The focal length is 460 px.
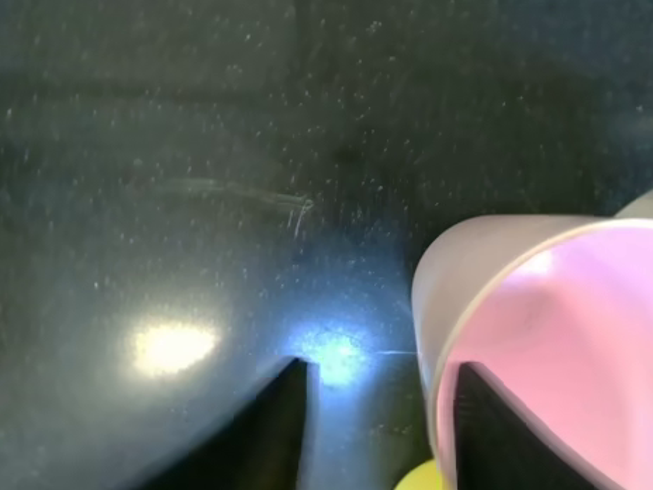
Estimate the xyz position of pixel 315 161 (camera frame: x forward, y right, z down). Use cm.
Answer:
(15.9, -0.3, -2.9)

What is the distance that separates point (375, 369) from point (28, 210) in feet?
0.435

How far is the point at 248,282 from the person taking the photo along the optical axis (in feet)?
0.545

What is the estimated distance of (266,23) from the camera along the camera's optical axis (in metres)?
0.149

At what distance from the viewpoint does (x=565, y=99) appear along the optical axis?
6.28 inches

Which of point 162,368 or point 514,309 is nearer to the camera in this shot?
point 514,309

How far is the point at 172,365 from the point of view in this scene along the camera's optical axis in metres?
0.170

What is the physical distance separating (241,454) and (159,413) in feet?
0.401

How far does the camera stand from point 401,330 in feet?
0.569

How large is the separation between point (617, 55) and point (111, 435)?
0.762ft

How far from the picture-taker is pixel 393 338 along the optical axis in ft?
0.570

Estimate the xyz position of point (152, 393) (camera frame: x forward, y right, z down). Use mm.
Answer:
(172, -64, 55)

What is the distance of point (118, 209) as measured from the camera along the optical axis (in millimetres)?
158

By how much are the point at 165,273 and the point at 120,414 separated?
57 mm

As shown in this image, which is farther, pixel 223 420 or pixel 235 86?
pixel 223 420

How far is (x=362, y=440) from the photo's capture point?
0.596 feet

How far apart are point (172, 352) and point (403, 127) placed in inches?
4.56

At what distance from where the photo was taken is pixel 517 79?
157 millimetres

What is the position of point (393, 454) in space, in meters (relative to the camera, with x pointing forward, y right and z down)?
(0.184, 0.028, 0.086)

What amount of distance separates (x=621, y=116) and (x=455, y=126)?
6.4 cm

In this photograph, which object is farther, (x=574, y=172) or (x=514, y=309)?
(x=574, y=172)
